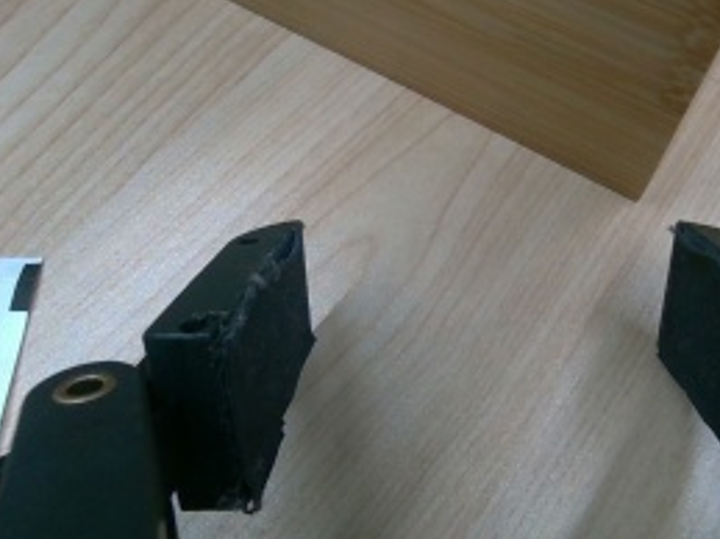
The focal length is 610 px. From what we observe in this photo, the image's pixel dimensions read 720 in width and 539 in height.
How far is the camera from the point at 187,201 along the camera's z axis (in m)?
0.124

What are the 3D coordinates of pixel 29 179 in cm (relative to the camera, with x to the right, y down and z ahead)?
(-6.5, -1.8, 13.1)

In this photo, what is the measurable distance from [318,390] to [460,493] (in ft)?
0.094

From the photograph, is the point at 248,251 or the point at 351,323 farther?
the point at 351,323

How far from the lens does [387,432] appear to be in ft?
0.322

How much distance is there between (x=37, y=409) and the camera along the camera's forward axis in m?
0.064

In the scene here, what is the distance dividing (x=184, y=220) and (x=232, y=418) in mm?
63

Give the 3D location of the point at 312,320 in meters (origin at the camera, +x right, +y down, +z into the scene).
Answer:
(-0.008, 0.009, 0.109)

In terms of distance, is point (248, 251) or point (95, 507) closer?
point (95, 507)

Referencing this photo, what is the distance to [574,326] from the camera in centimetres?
10.2

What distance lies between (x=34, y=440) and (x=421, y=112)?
9.4 centimetres

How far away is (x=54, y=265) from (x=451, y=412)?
0.078 metres

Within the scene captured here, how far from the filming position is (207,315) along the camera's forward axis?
0.229ft

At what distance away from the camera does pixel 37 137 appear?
5.33 inches

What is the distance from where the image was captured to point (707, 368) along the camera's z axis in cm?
7.6

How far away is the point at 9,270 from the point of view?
12.1 centimetres

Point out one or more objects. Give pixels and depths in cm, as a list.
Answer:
- box wall [526,48]: 10.1 cm

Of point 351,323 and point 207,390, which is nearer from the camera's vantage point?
point 207,390
